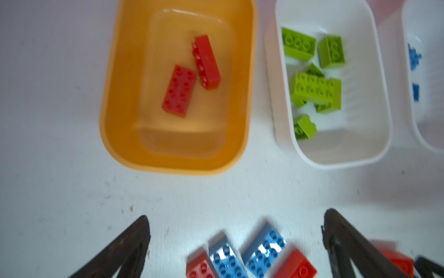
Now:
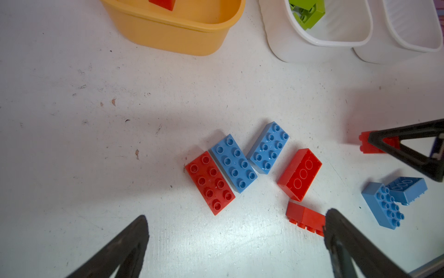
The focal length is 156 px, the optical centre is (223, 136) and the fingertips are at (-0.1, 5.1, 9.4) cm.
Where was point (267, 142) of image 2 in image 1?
[263, 250]
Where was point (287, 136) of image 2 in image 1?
[284, 243]
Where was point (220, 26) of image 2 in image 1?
[219, 171]
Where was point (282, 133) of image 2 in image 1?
[279, 241]
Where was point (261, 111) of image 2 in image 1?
[262, 209]
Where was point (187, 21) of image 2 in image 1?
[191, 171]
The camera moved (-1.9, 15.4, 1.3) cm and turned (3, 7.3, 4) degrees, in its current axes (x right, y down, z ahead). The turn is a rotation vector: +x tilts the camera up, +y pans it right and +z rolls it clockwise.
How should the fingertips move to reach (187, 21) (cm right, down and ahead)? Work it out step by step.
Match in image 1: (191, 171)
Lens distortion: small
Without the rotation = (191, 171) rotated by (-3, -7.3, -4) degrees = (172, 184)
Shift in y = 184 - 21 = 163 px
Pixels from centre = 184 - 136 = 48 px
Depth = (focal length × move down - pixels from centre × move ahead) / shift = (156 × 15.4 - 48 × 1.3) / 163 = (2402.4 - 62.4) / 163 = 2340 / 163 = 14.4 cm
Right of the camera ≈ -3.3 cm
Down from the camera ≈ -9.9 cm
Offset = (right, down, depth) - fingertips = (-3.3, -9.9, 14.4) - (-0.1, 5.1, 9.4) = (-3.2, -15.0, 5.0) cm
Between the fingers? no
